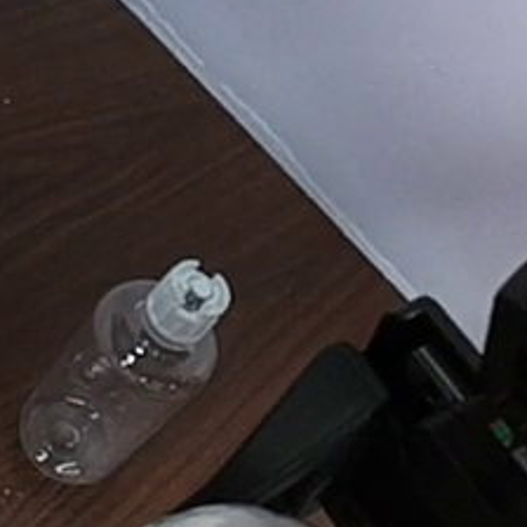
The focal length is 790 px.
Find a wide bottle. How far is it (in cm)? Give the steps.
Position in the image: (118, 384)
Edge pixels: (77, 333), (179, 409)
Span in pixels = √((179 - 77)² + (409 - 333)²) = 127 px
Physical span ≈ 6.5 cm
Depth = focal length · physical span / span in pixels = 790 · 6.5 / 127 = 40.4 cm
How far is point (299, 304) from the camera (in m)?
0.660
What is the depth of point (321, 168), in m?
0.820
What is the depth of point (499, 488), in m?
0.150
